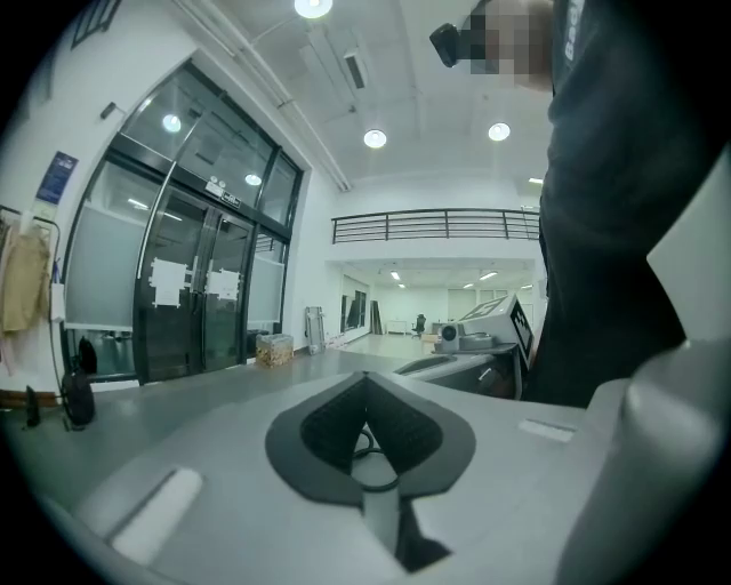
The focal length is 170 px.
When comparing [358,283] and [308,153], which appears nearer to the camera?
[308,153]

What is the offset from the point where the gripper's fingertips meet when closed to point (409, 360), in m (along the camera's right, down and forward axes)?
(1.027, 1.590, 3.610)

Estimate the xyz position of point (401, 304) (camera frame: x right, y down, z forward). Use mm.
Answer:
(1676, 693, 7659)

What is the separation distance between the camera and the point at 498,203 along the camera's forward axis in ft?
10.725

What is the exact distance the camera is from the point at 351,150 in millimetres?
3564

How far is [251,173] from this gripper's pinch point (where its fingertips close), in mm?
3729

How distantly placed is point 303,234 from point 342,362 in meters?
2.773

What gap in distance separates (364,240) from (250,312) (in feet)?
9.730

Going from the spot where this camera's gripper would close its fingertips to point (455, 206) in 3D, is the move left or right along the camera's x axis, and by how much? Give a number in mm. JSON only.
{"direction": "right", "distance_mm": 2160}

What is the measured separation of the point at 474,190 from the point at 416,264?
7.997 ft

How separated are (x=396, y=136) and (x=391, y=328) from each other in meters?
6.973

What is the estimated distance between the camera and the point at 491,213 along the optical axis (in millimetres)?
3288

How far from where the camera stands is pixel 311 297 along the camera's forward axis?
3873 millimetres

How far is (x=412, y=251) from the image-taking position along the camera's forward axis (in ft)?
12.191

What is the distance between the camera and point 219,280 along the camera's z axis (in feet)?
6.773

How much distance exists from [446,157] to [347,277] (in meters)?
4.791

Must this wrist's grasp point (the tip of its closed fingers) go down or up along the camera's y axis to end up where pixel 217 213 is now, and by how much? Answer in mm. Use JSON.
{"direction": "up", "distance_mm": 1149}

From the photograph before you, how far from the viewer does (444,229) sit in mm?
3627

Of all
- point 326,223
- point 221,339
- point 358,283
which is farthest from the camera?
point 358,283

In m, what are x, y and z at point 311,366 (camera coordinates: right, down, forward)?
(-0.947, 1.374, 2.842)

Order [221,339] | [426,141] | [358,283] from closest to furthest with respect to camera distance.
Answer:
[221,339], [426,141], [358,283]

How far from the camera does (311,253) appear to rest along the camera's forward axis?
3.797 m

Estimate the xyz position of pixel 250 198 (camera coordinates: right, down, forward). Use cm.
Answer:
(-198.4, -159.2, 247.7)

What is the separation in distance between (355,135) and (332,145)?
2.107 ft

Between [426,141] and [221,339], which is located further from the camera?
[426,141]

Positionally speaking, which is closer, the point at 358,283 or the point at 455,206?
the point at 455,206

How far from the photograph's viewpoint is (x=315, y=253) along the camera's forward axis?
13.038ft
